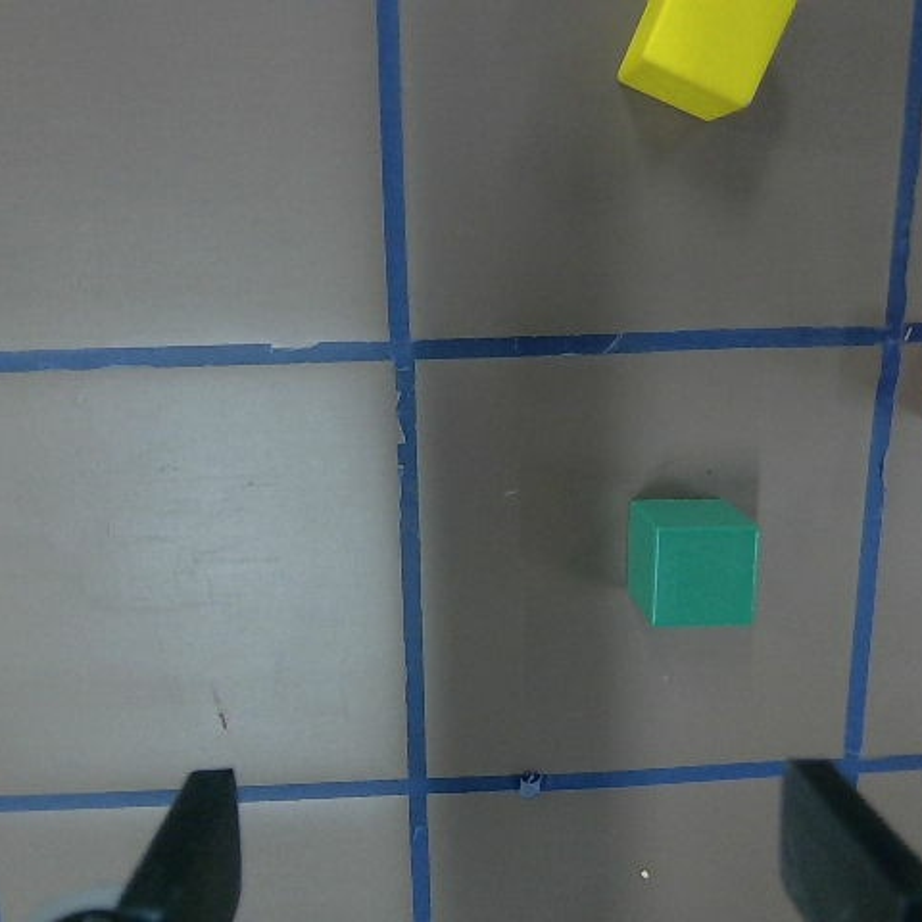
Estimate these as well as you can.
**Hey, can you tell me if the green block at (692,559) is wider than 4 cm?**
yes

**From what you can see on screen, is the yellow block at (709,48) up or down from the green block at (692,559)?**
up

